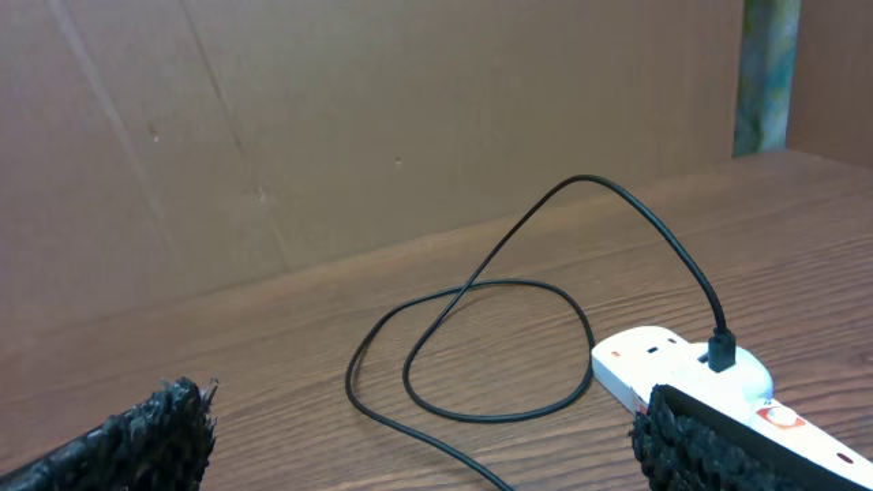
the black plug @ (723, 341) along-axis distance ahead of gripper - 12.4 centimetres
the black plug @ (723, 341) L/R of the jaws - right
